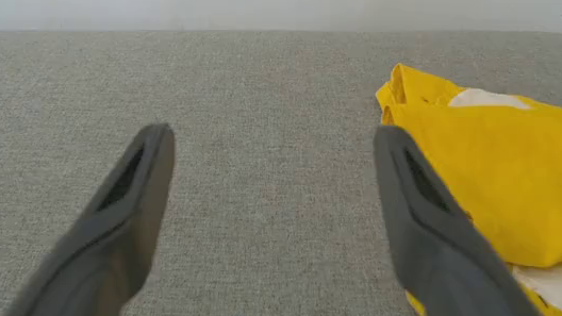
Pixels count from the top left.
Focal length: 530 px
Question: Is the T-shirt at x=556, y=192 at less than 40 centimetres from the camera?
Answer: yes

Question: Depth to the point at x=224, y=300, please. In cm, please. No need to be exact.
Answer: The camera is 26 centimetres from the point at x=224, y=300.

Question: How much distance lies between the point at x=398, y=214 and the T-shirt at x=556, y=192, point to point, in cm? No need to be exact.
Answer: About 23 centimetres apart.

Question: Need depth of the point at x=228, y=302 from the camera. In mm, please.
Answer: The point at x=228, y=302 sits about 262 millimetres away.

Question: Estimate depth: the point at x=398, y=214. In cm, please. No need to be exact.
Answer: 9 centimetres from the camera.

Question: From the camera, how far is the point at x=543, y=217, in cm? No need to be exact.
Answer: 27 centimetres, roughly.

